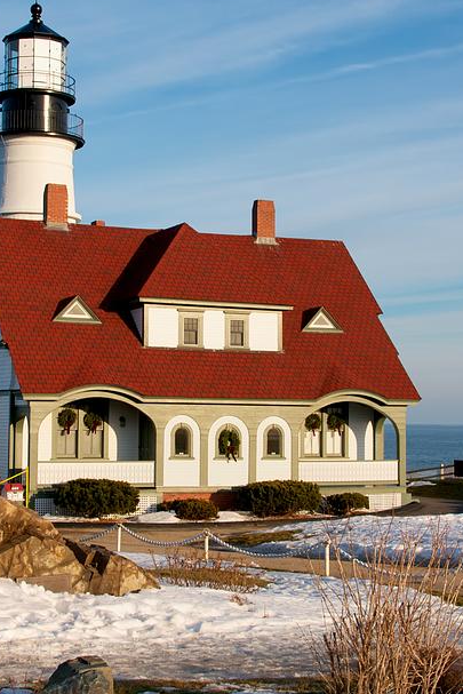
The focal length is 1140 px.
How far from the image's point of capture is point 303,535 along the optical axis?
1094 inches

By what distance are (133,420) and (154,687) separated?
24.8 metres

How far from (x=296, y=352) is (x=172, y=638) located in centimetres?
2446

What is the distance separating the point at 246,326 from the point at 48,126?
11.7 metres

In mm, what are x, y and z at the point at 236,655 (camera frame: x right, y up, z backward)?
(52, -3625, -13433)

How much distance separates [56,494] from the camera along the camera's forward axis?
33.0 metres

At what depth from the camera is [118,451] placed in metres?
35.6

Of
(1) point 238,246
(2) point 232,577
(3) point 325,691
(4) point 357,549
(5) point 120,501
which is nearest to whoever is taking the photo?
(3) point 325,691

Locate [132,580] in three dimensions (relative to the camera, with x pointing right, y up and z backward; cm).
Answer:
(-143, -335, -1636)

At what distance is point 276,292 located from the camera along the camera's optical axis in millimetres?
38352

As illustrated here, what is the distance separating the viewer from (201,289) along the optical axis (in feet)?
122

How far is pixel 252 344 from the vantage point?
124 feet

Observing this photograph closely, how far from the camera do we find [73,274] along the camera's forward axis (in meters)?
36.9

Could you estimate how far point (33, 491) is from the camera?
108 feet

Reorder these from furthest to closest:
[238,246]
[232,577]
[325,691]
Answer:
[238,246] → [232,577] → [325,691]

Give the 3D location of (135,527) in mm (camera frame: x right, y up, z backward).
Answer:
(-2635, -4954, -31240)

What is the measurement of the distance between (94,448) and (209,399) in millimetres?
3900

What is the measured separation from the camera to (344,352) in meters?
38.7

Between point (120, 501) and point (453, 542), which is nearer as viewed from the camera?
point (453, 542)

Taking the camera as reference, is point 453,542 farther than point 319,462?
No

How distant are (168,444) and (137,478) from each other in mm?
1458

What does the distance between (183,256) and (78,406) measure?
6.36 metres

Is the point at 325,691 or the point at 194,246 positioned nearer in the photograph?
the point at 325,691
